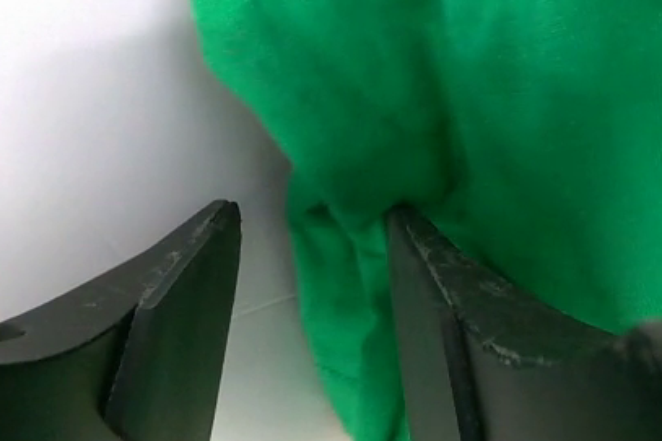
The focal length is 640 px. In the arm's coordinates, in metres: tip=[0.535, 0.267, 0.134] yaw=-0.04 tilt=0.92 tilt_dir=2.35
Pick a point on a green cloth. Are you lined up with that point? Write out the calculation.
Green cloth: at (542, 17)
Going straight down, the gripper lands at: (306, 205)
Offset right in the picture ≈ 0.053 m
Offset up in the picture ≈ 0.048 m
Picture right, in the arm's axes = (cos(yaw), sin(yaw)) = (cos(-0.04), sin(-0.04)) = (0.999, -0.040)
Picture up, in the arm's axes = (-sin(yaw), cos(yaw)) = (0.040, 0.999)
Move = offset right × picture right + offset up × picture up = 0.053 × (0.999, -0.040) + 0.048 × (0.040, 0.999) = (0.055, 0.046) m
New position = tip + move = (0.535, 0.267) + (0.055, 0.046) = (0.590, 0.313) m
Distance to move = √(0.055² + 0.046²) = 0.072 m
Lined up (within 0.02 m)? 0.072 ≥ 0.02, so no
